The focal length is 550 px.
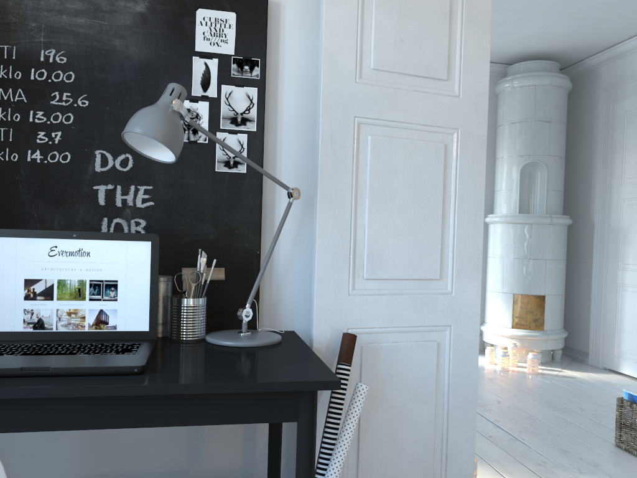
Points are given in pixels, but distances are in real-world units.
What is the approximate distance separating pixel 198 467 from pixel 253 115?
124 centimetres

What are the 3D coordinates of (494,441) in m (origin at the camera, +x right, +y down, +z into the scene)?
(0.95, 1.05, 3.00)

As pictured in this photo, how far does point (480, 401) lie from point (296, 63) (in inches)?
107

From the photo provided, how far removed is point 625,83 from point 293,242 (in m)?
4.05

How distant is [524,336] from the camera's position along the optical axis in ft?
16.0

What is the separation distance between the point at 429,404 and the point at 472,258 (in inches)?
21.9

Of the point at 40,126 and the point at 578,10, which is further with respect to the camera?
the point at 578,10

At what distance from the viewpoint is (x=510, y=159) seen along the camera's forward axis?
5039 millimetres

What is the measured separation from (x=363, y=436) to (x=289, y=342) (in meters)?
0.50

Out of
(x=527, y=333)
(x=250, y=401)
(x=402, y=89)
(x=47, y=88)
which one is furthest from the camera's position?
(x=527, y=333)

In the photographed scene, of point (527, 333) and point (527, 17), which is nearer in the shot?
point (527, 17)

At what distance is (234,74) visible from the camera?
1874 millimetres

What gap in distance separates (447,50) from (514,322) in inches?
139

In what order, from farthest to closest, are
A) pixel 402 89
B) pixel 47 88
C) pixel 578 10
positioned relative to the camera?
1. pixel 578 10
2. pixel 402 89
3. pixel 47 88

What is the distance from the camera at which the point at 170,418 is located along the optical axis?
1.21 m

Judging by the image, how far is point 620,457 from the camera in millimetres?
2825

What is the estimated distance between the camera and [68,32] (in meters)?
1.77

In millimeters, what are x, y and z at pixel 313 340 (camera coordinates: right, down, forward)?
(-15, 302, 1832)

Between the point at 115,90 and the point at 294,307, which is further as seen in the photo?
the point at 294,307

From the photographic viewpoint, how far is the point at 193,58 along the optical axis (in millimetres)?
1846

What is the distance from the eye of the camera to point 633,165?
180 inches

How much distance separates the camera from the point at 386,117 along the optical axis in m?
1.90

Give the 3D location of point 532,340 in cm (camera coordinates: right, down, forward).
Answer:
(190, 81, 488)
